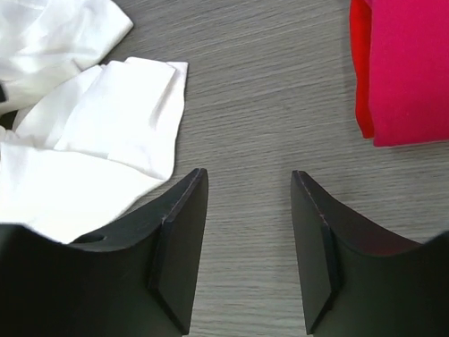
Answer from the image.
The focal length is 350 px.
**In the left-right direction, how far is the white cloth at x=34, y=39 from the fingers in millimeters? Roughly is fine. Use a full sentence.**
Measured left/right from the fingertips, the white cloth at x=34, y=39 sits 219 millimeters to the left.

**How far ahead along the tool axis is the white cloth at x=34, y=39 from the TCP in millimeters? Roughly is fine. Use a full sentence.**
The forward distance from the fingertips along the approach axis to the white cloth at x=34, y=39 is 217 millimeters.

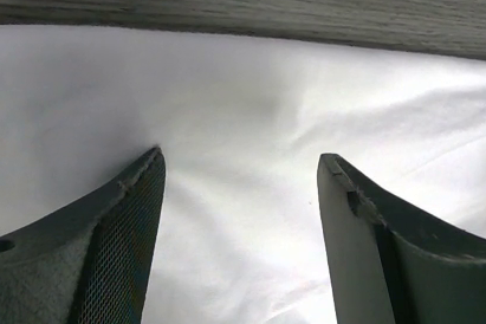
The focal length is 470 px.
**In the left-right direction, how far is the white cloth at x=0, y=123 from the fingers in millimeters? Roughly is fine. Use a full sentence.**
Measured left/right from the fingertips, the white cloth at x=0, y=123 sits 63 millimeters to the left.

